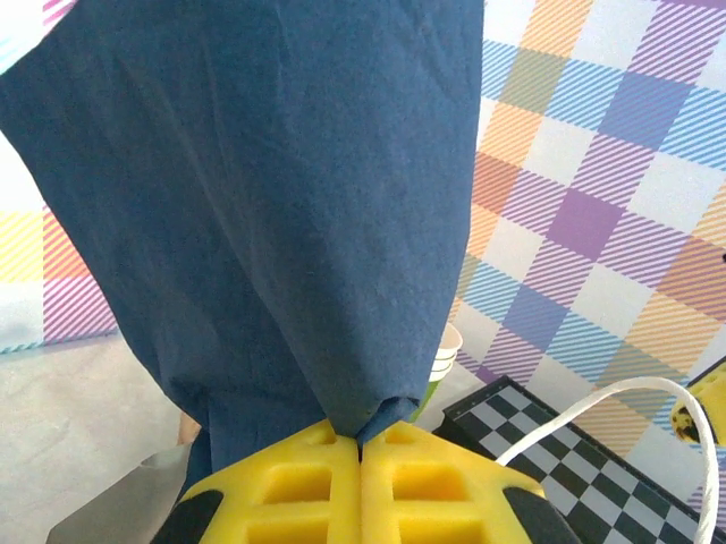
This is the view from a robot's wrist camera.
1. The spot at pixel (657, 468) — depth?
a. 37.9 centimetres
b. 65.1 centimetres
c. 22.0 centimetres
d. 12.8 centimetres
b
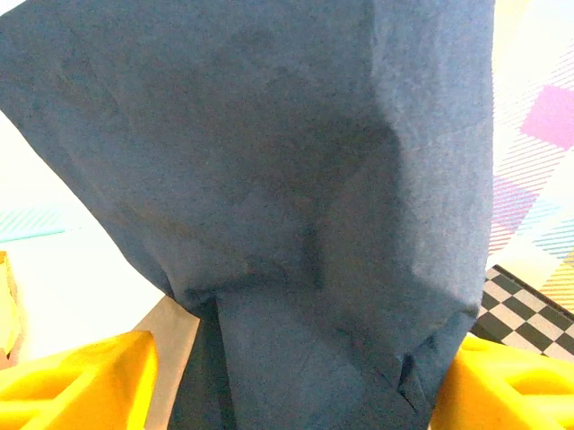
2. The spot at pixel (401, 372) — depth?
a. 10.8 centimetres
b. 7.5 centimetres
b
